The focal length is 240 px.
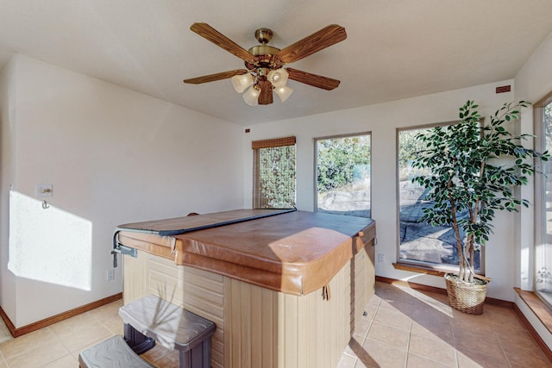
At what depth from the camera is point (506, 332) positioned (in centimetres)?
207

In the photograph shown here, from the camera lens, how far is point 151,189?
3.04 m

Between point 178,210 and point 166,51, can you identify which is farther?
point 178,210

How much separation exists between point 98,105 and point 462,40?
11.3 feet

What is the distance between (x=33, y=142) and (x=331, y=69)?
2826 mm

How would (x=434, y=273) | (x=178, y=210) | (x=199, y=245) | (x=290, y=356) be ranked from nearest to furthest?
(x=290, y=356)
(x=199, y=245)
(x=434, y=273)
(x=178, y=210)

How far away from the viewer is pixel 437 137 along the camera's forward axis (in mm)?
2469

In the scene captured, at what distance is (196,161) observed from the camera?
364 centimetres

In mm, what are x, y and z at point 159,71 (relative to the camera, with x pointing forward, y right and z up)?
(2357, -1146, 1116)

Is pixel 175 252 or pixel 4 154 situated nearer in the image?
pixel 175 252

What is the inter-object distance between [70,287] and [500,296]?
14.5 feet

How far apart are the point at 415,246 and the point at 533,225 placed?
3.68 feet

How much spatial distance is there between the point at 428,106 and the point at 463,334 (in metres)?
2.42

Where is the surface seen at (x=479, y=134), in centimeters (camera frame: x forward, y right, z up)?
(264, 225, 54)

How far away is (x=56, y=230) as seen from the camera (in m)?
2.27

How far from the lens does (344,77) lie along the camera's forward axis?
2494 millimetres

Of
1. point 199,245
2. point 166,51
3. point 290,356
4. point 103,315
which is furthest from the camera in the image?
point 103,315

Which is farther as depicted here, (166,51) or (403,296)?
(403,296)

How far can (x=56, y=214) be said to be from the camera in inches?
89.5

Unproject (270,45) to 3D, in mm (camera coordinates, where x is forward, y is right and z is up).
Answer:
(1911, -45, 1112)

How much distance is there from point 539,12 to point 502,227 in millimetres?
1988

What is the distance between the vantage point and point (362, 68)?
230cm

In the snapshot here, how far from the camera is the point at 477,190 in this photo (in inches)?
90.4
